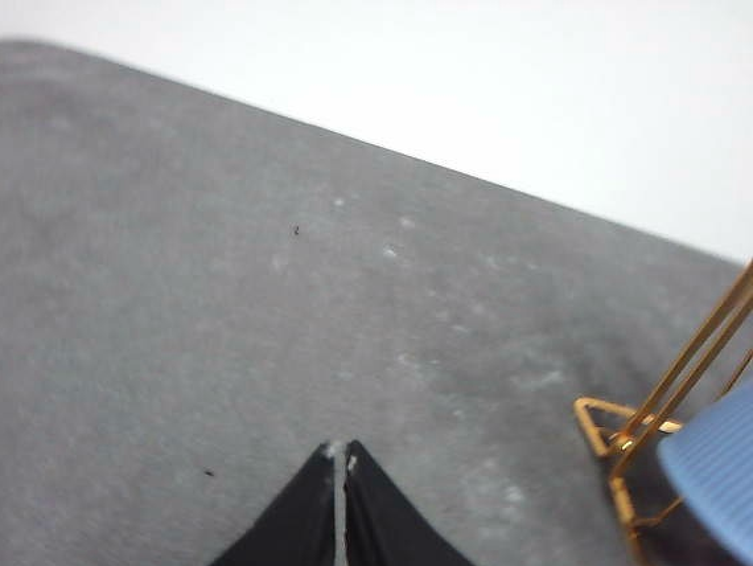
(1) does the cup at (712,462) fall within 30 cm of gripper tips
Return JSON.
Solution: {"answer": true}
